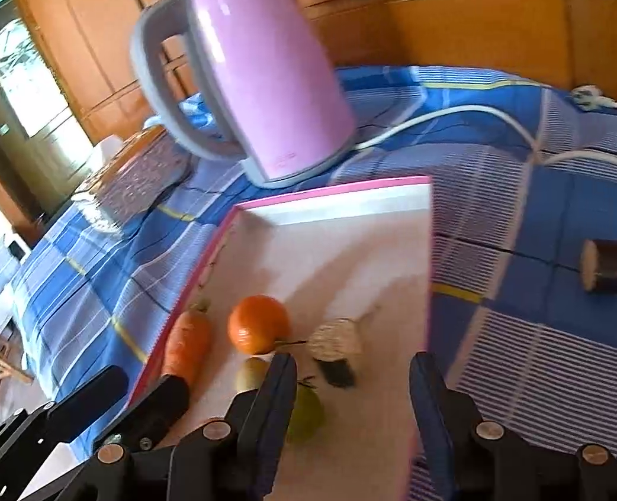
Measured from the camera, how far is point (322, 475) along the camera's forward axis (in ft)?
0.54

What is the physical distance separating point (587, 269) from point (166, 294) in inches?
13.82

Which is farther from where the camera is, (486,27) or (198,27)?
(486,27)

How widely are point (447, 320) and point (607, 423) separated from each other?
0.12 meters

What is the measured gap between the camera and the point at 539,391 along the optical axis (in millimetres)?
153

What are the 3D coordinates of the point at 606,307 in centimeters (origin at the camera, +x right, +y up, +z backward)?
(18.0, -3.4, -16.5)

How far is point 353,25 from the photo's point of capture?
430 millimetres

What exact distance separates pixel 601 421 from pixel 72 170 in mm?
4421

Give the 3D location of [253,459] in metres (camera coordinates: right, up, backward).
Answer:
(-0.013, -0.044, -0.068)

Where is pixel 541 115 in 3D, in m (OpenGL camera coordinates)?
(0.240, 0.147, -0.308)

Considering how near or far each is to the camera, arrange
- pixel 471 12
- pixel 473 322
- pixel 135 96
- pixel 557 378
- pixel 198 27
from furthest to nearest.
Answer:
pixel 135 96
pixel 471 12
pixel 198 27
pixel 473 322
pixel 557 378

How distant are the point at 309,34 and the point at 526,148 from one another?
0.781 feet

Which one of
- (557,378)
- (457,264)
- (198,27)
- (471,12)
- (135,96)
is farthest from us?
(135,96)

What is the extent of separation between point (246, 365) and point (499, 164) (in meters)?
0.24

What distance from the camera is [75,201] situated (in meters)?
0.49

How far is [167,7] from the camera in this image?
0.25 metres

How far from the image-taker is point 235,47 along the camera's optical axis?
0.953ft

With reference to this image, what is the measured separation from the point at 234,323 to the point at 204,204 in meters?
0.26

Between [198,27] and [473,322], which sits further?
[198,27]

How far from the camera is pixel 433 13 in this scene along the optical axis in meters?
0.36

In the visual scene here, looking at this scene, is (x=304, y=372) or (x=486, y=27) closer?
(x=304, y=372)

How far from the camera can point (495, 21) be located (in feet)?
1.04

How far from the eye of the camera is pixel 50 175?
3.21 m
